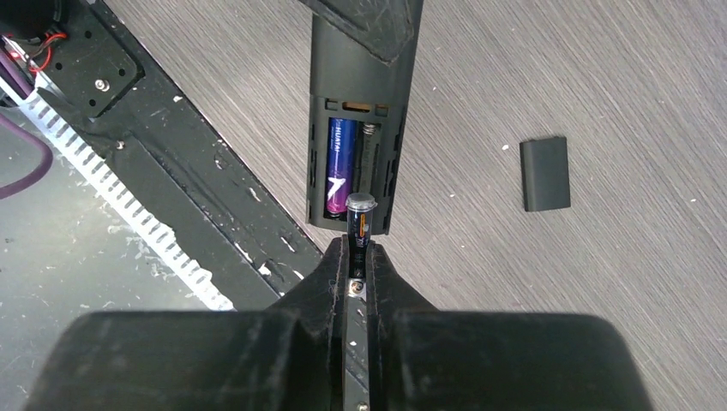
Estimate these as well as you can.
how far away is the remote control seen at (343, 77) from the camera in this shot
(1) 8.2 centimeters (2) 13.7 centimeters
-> (2)
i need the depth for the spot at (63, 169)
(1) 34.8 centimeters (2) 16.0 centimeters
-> (1)
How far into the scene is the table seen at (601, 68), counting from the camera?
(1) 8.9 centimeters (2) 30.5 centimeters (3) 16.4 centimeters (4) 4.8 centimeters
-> (2)
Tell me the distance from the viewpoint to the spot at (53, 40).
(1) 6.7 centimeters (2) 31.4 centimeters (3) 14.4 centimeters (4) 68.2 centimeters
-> (2)
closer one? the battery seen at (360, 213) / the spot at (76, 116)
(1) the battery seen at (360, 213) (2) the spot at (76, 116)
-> (1)
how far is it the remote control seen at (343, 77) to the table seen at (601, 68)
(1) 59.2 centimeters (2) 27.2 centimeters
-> (2)
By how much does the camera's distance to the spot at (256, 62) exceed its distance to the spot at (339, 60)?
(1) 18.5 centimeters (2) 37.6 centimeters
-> (1)
